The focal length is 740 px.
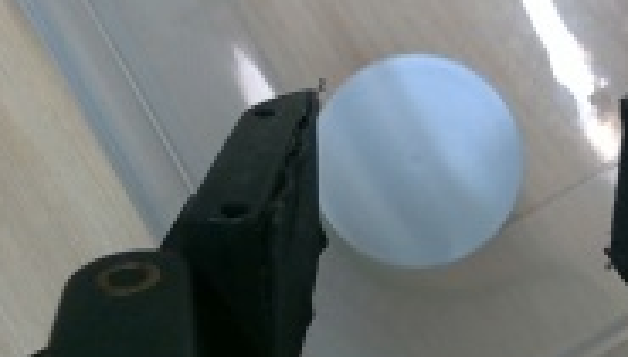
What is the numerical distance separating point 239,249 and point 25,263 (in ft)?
0.51

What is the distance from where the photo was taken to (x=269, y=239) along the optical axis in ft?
0.25

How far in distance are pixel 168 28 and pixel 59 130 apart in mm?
40

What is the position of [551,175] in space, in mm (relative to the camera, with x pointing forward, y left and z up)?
(188, -62, 1)

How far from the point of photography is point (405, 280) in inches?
7.76

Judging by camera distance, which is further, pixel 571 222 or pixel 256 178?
pixel 571 222

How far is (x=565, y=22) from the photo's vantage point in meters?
0.18

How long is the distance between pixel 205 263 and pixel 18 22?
155 mm

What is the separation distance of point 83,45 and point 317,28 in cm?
9.8

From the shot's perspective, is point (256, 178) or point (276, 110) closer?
point (256, 178)

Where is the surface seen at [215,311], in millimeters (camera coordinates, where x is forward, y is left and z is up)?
(77, 9, -13)

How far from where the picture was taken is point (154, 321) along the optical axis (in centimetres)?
6.6

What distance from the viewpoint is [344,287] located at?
200 mm

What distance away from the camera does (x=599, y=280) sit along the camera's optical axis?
189 millimetres

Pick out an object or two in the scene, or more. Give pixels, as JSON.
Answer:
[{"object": "small round white cap", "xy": [419, 158]}]

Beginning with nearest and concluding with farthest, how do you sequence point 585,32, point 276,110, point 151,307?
point 151,307, point 276,110, point 585,32

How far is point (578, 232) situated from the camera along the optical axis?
7.42 inches

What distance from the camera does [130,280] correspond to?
7.3cm
